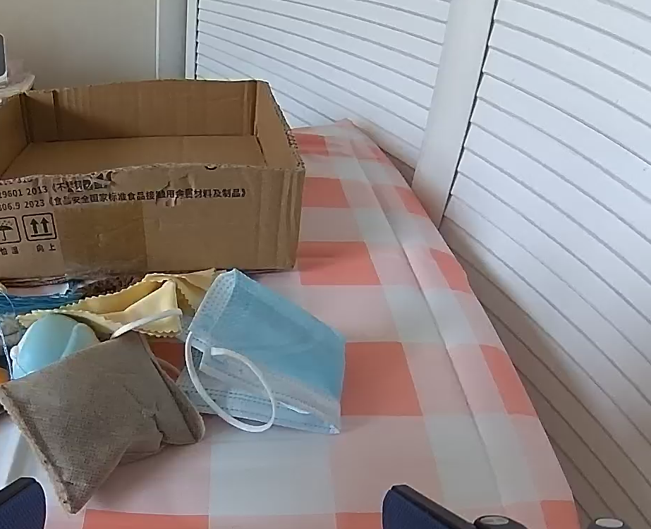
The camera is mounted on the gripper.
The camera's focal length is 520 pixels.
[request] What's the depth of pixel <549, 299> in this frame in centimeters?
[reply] Approx. 42.8 cm.
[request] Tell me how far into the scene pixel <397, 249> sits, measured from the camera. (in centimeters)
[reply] Approx. 41.2 cm.
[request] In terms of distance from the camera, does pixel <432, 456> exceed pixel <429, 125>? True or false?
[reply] False.
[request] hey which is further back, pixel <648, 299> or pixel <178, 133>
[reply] Pixel <178, 133>.
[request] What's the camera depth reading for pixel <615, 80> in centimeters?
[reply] Approx. 33.3 cm.
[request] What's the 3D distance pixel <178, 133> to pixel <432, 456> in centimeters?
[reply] Approx. 41.8 cm.
